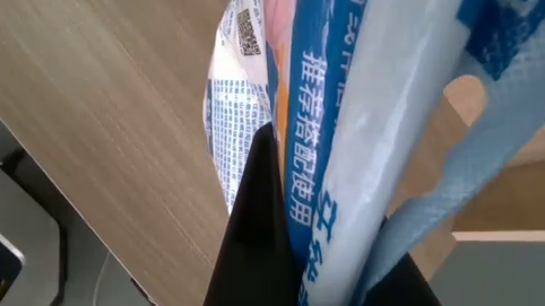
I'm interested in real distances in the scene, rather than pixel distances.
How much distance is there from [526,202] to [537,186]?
0.085ft

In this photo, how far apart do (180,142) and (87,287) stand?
0.836 m

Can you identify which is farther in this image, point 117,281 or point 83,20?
point 117,281

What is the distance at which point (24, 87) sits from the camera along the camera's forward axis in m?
0.339

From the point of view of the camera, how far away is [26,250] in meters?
0.774

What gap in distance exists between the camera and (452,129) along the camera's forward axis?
1.695 ft

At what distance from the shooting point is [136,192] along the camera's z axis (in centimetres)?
35.9

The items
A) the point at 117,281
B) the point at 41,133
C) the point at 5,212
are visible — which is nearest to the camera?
the point at 41,133

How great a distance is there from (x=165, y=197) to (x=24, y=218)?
0.638 metres

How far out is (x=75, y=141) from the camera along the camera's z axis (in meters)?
0.346

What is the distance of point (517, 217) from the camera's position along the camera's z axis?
1.298 feet

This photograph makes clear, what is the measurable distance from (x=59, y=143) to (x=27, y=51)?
97 millimetres

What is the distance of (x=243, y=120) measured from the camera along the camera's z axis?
0.449 ft

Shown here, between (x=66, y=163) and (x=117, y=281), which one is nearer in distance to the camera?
(x=66, y=163)

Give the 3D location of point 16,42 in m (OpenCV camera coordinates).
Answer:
(-0.246, -0.106, 0.344)

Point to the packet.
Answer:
(354, 136)

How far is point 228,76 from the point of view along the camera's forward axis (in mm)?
142

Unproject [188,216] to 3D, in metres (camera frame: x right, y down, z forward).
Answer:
(-0.087, 0.065, 0.374)
